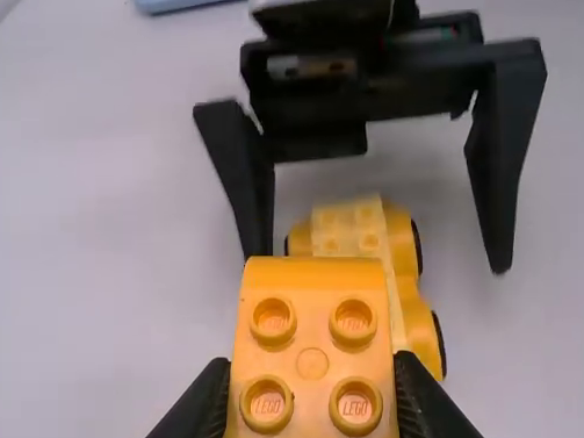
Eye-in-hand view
Prompt: Distance between pixel x=459, y=336 and pixel x=98, y=421 please
Answer in centimeters.
Response: around 16.2 cm

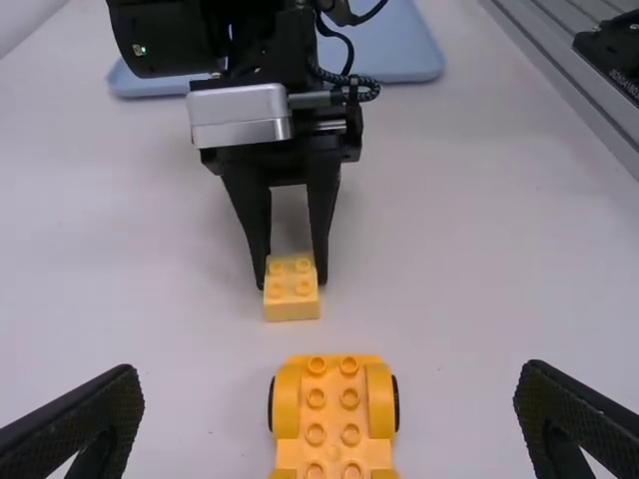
Prompt: Distance between pixel x=585, y=308 and pixel x=283, y=251 please
Answer in centimeters.
Response: around 19.8 cm

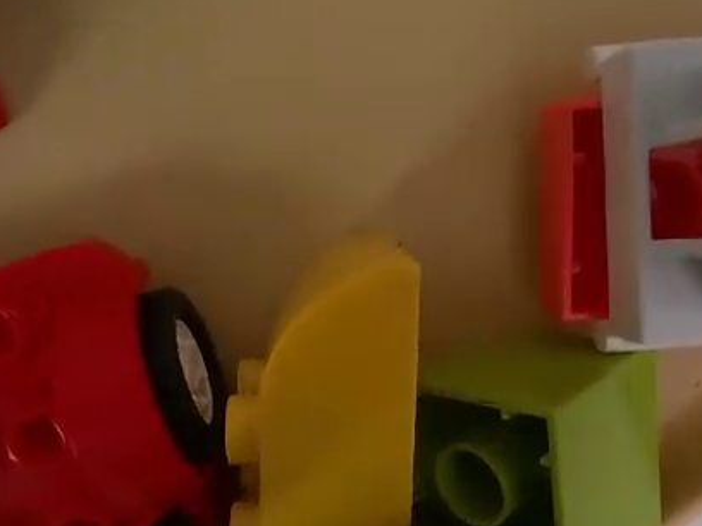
Prompt: Distance between pixel x=255, y=95 and pixel x=348, y=28 please
Answer in centimeters.
Response: around 1.8 cm

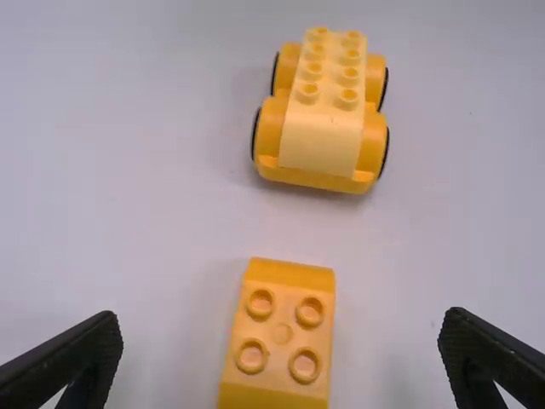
Prompt: Distance between pixel x=350, y=162 and pixel x=417, y=104 please
Answer in centimeters.
Response: around 9.7 cm

